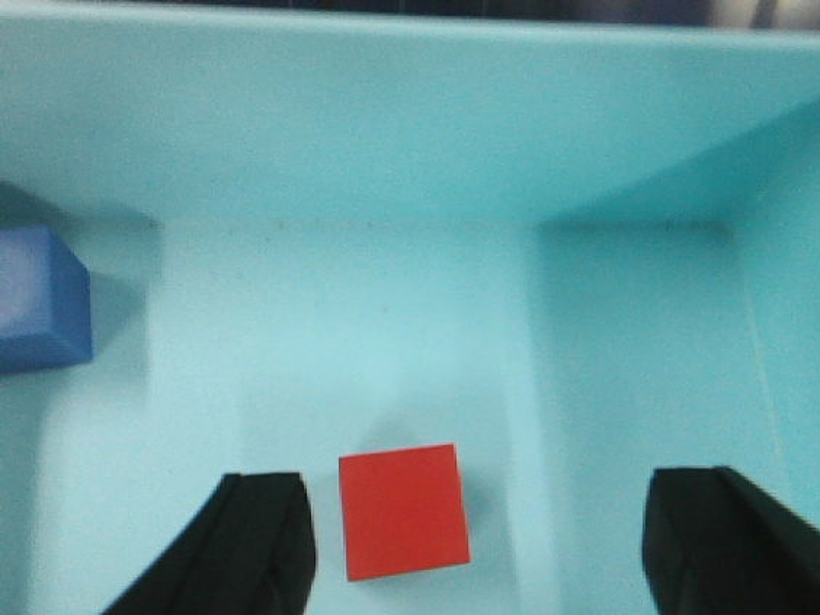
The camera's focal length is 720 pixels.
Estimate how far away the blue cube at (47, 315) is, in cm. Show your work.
Actual size ~ 4.6 cm
Endpoints: (47, 227), (47, 368)
Size in the image = 368 - 227 = 141 px
Distance from the camera = focal length * actual size / size in the image = 720 * 4.6 / 141 = 23.5 cm
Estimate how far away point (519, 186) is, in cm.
25.6
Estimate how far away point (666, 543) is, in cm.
11.6
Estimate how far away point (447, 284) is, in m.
0.28
